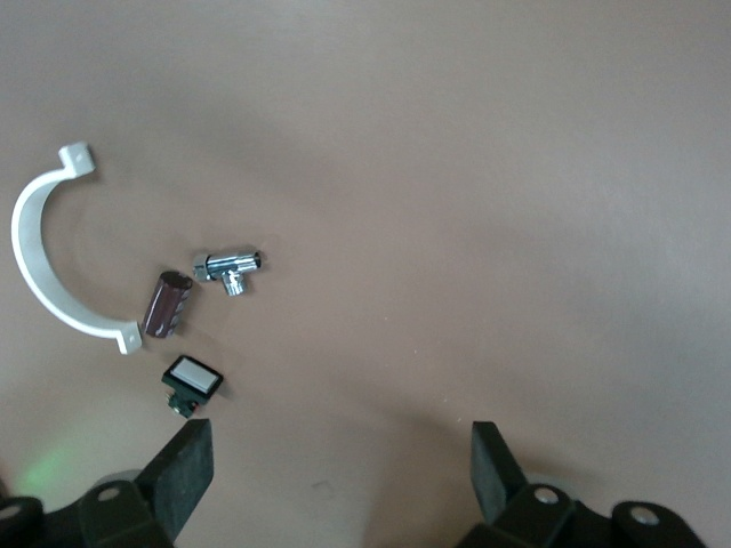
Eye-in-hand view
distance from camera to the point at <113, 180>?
approximately 39.9 cm
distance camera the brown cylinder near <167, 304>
approximately 40.8 cm
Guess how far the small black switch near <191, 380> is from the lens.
approximately 43.1 cm
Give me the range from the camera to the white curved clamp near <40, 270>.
approximately 42.9 cm
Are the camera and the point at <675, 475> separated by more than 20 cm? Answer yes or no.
yes
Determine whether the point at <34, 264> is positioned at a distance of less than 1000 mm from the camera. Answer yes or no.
yes
